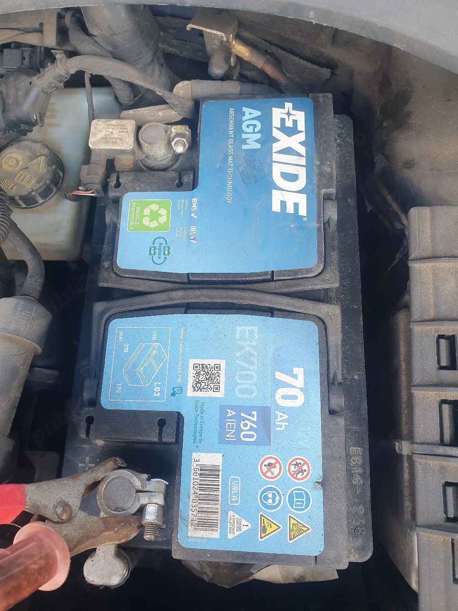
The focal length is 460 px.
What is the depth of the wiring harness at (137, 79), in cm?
33.6
